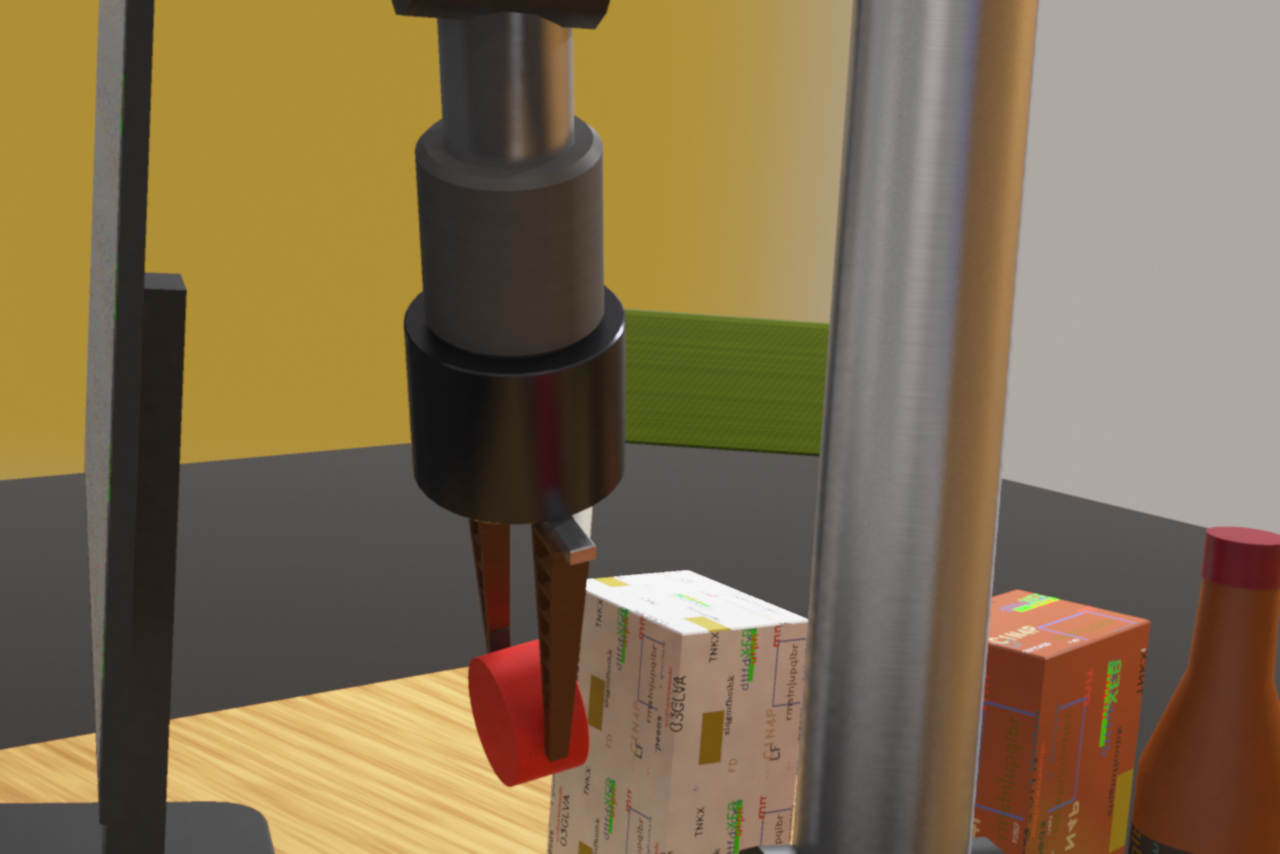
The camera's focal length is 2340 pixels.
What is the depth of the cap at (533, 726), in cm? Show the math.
Real size ≈ 4.9 cm
Opposite edges: (509, 648), (548, 775)
Size in the image = √((548 - 509)² + (775 - 648)²) = 133 px
Depth = focal length · real size / size in the image = 2340 · 4.9 / 133 = 86.2 cm
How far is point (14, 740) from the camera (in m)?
3.714
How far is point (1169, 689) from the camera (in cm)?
451.1
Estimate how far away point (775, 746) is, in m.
0.987
